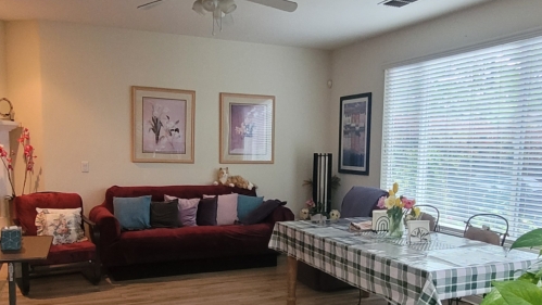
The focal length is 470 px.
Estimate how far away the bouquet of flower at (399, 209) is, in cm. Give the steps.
Endpoints: (395, 181), (400, 237)
Physical span ≈ 37.6 cm
Span in the image = sqrt((400 - 395)^2 + (237 - 181)^2) = 56 px
Distance = focal length * physical span / span in the image = 470 * 37.6 / 56 = 315.6 cm
